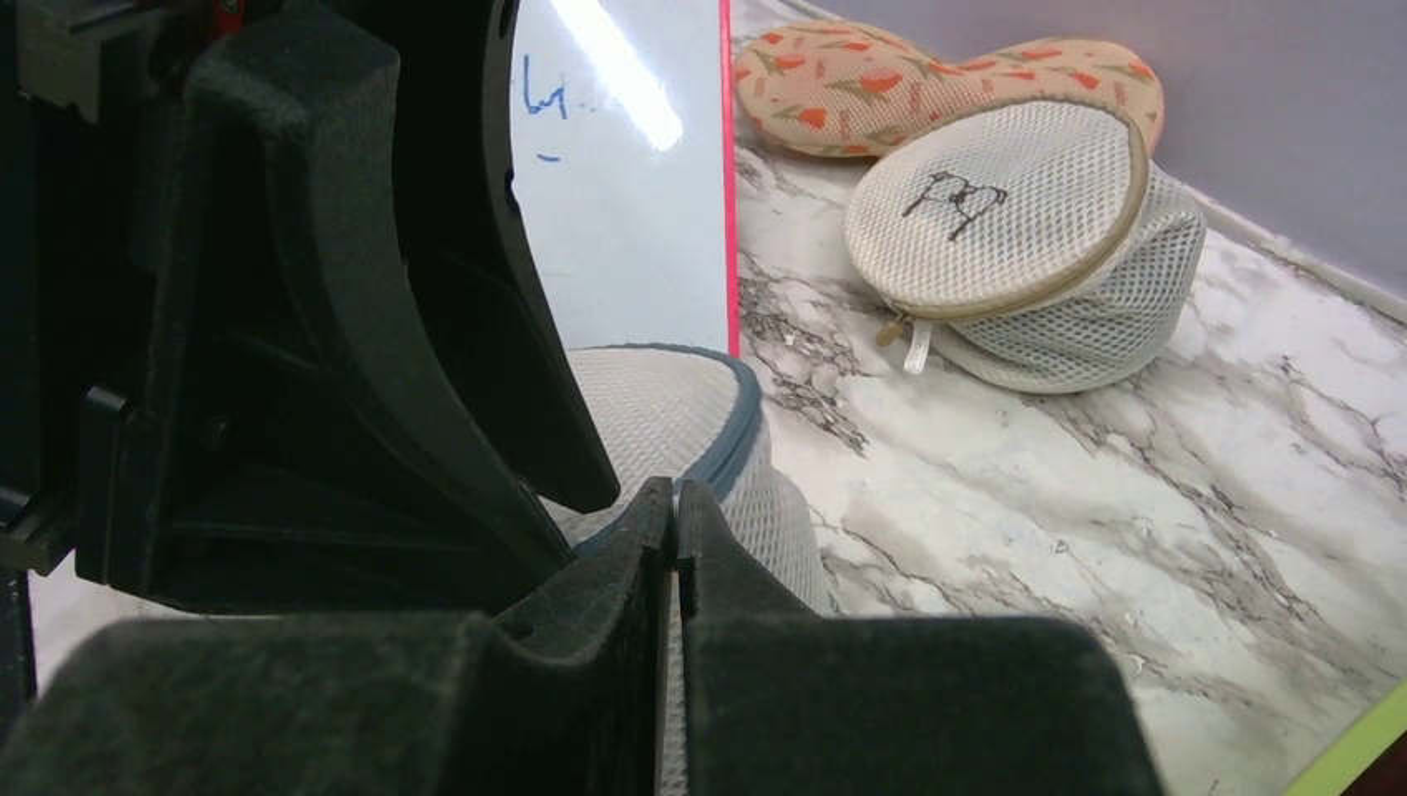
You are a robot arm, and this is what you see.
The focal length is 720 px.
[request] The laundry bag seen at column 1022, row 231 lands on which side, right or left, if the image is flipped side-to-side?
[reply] left
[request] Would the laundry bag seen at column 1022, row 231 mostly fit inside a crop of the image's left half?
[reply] no
